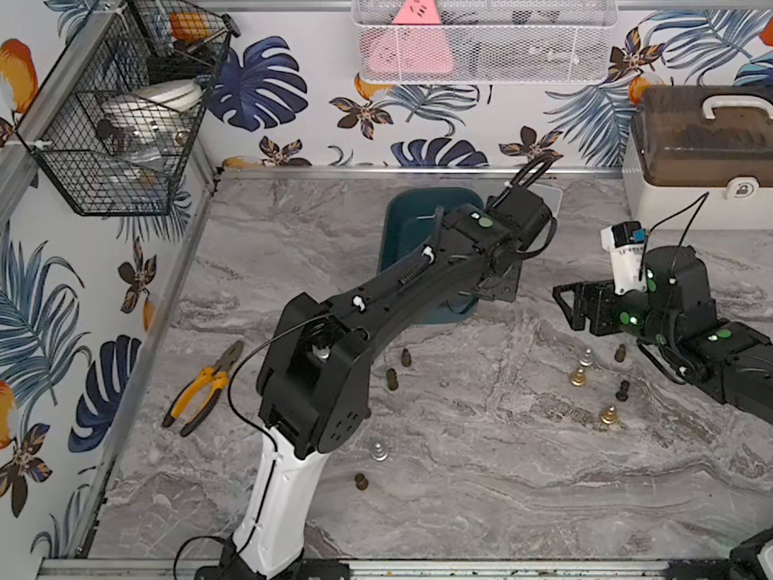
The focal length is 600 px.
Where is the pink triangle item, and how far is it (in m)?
(420, 49), 0.901 m
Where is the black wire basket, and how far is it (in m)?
(115, 121), 0.828 m
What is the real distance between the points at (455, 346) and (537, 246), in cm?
29.7
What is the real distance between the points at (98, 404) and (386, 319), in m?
0.632
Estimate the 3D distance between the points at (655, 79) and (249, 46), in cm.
73.3
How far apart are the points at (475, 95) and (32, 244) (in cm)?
74.0
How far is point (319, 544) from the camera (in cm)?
80.5
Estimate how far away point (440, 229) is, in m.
0.653
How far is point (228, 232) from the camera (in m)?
1.150
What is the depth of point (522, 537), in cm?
81.1
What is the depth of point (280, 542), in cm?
63.0
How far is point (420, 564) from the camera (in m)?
0.793
